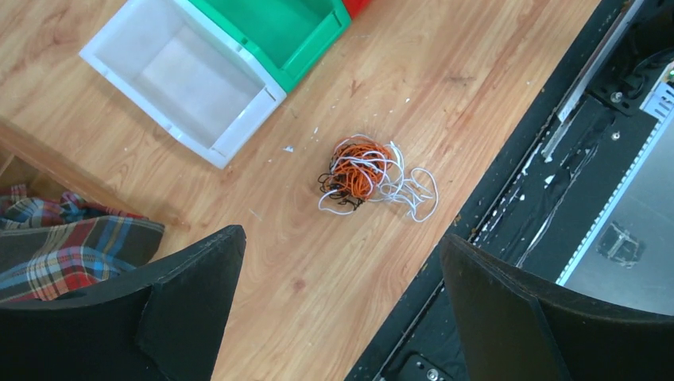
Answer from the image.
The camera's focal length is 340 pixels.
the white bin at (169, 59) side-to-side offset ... 23 cm to the left
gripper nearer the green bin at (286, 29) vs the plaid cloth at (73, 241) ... The plaid cloth
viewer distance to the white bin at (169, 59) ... 44 cm
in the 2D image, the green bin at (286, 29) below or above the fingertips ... Above
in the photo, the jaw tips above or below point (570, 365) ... Above
